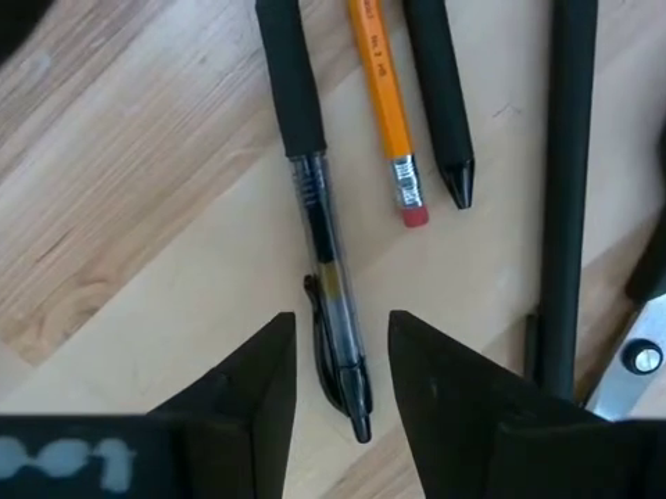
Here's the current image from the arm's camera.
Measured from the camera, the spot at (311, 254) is thirteen centimetres away.
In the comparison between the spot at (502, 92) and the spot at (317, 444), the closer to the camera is the spot at (502, 92).
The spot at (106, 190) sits twelve centimetres from the camera.
